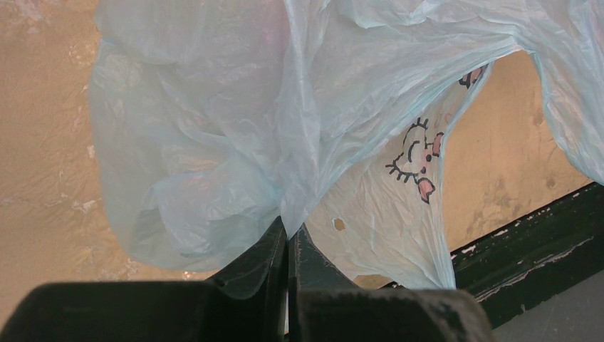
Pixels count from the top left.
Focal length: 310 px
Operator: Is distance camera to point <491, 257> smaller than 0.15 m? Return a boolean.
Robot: False
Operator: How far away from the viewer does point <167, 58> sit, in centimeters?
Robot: Seen from the camera, point <167, 58> lies at a depth of 22.4 cm.
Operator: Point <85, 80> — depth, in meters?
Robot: Along the camera's viewing axis, point <85, 80> is 0.247 m out.
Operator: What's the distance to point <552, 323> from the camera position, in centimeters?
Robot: From where the picture was taken, point <552, 323> is about 38.1 cm away.
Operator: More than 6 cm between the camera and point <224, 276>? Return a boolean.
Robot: True
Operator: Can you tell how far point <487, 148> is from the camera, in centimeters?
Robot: From the viewpoint of this photo, point <487, 148> is 33.7 cm away.
